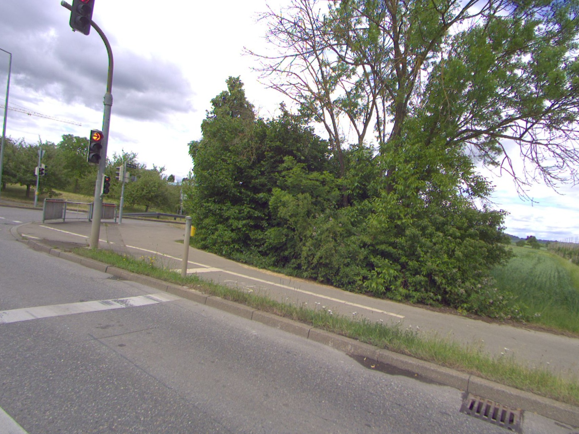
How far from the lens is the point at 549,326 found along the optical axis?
8734mm

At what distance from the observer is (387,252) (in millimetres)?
10759

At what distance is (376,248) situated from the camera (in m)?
10.7

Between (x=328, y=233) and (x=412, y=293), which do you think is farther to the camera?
(x=328, y=233)

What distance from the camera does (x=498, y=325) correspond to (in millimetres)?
8307

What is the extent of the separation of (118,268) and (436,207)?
836 cm

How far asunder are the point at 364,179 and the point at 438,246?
188 inches

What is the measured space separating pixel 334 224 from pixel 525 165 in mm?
6499

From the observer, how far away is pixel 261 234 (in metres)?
12.8

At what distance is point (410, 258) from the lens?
10103 millimetres

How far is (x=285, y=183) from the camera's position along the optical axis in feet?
39.2

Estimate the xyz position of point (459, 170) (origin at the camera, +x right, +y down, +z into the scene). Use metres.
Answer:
(6.04, -1.61, 12.41)

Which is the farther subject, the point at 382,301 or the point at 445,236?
the point at 445,236

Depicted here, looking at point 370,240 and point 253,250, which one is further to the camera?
point 253,250

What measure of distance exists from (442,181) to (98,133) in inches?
371

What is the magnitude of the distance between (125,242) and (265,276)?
6284 millimetres

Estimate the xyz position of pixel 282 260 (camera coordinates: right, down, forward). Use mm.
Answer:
(-221, 1483, 12570)

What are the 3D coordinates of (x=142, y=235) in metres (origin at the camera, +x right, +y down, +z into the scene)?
(-6.84, 0.84, 17.07)

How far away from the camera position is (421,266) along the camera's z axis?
388 inches

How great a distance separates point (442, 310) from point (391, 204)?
3125 millimetres

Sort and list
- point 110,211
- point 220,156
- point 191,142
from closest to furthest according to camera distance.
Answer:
point 220,156
point 110,211
point 191,142

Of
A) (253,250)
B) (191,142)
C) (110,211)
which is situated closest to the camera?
(253,250)

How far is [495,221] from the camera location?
9.43 metres
